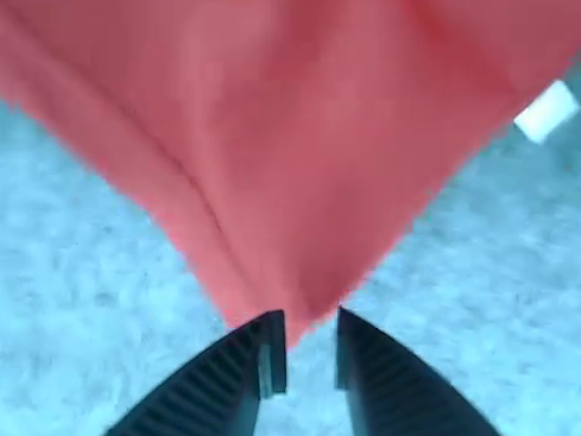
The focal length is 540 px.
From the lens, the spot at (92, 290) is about 17 centimetres away.
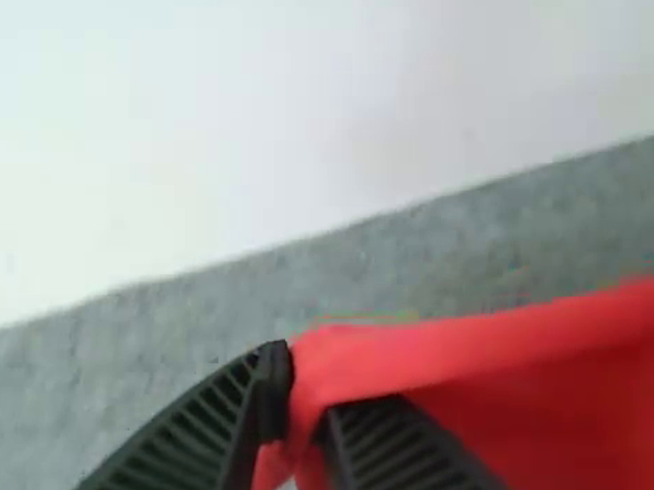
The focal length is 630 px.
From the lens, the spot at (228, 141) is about 28 centimetres away.
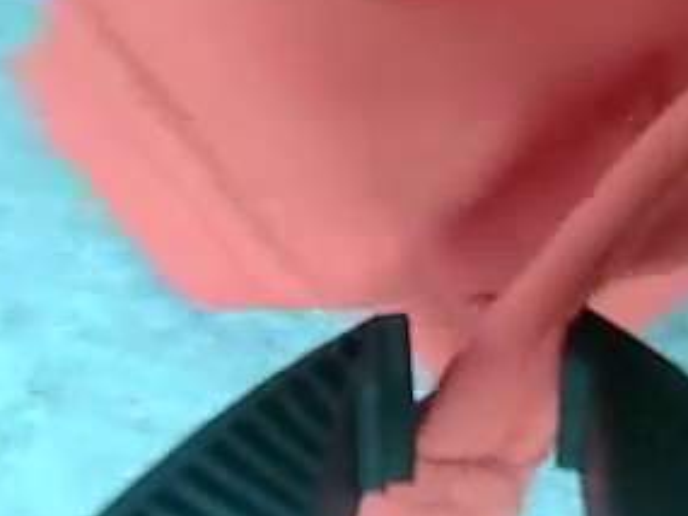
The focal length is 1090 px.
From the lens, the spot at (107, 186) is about 18 centimetres away.
